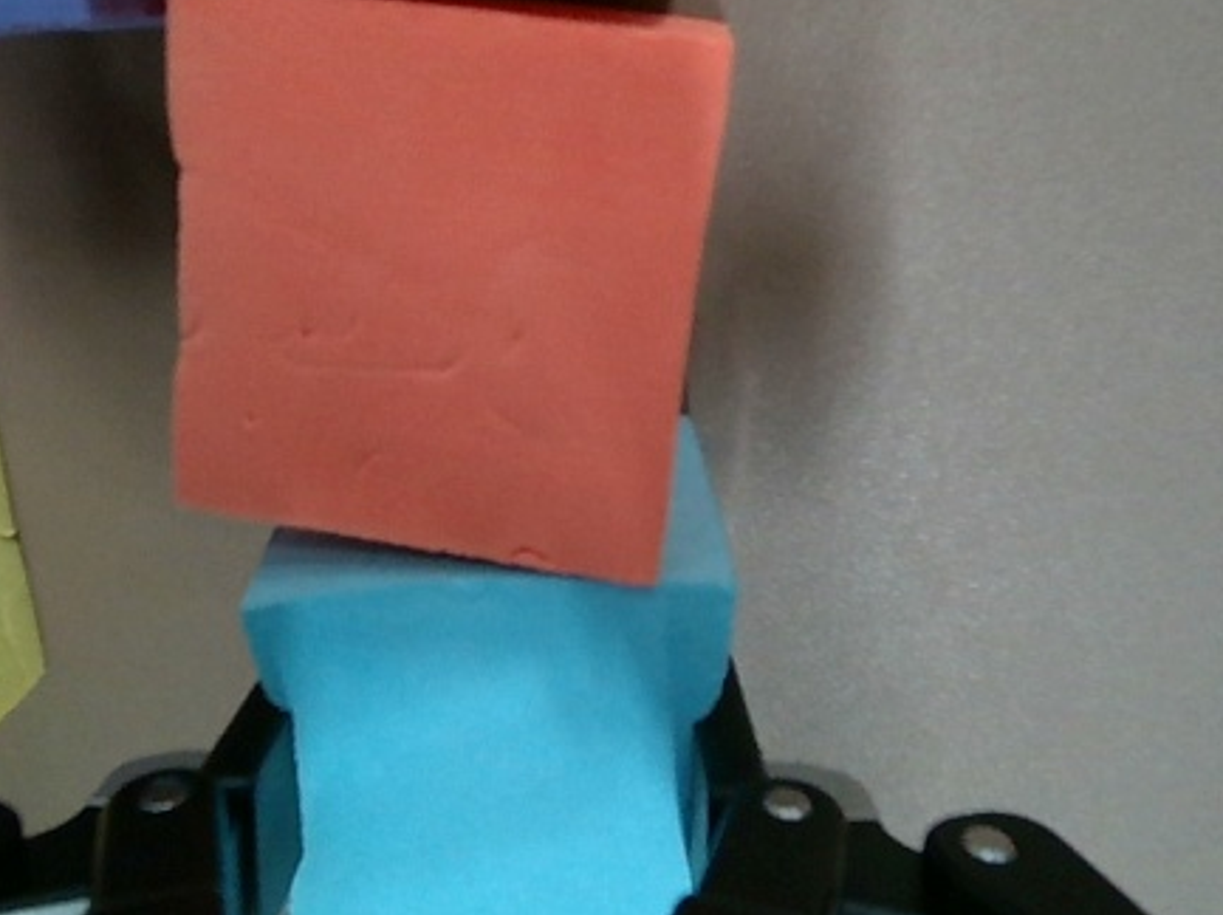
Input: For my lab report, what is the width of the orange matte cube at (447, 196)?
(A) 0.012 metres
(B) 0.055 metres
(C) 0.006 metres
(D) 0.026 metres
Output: (B) 0.055 metres
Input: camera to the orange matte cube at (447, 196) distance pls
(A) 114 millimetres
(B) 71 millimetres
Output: (A) 114 millimetres
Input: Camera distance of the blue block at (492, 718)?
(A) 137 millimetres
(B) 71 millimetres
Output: (A) 137 millimetres
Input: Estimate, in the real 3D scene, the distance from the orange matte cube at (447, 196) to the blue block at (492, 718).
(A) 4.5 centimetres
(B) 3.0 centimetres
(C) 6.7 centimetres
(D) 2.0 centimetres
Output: (C) 6.7 centimetres
